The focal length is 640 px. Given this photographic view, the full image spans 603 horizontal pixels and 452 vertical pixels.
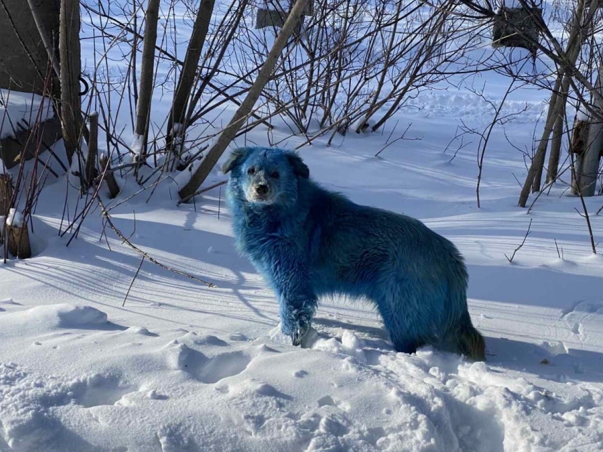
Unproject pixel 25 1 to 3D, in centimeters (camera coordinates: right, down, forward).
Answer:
(-301, -245, 707)

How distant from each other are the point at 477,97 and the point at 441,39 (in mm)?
8161

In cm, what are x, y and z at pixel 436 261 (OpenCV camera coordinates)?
(80, 21, 381)

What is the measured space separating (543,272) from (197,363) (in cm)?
304

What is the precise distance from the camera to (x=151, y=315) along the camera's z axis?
408 centimetres

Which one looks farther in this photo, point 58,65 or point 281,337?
point 58,65

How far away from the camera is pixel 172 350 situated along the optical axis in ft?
10.5

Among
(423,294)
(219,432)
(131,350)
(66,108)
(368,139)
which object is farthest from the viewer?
(368,139)

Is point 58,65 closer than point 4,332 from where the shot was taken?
No

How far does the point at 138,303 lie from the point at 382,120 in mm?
7408

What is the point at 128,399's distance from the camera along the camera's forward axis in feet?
9.22

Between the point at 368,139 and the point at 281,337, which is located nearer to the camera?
the point at 281,337

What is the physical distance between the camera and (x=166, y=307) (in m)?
4.28

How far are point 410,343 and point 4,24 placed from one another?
19.2 ft

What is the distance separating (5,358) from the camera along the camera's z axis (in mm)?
3049

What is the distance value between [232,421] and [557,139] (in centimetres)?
703

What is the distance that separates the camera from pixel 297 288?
3927 millimetres

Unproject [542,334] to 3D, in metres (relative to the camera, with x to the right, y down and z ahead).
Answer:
(1.57, 0.71, 4.18)

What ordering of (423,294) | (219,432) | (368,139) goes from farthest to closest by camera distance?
(368,139) > (423,294) > (219,432)

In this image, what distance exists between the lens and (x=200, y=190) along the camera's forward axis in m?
6.63

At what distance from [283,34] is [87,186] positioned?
249 cm

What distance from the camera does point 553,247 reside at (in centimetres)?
554

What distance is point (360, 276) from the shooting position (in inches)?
154
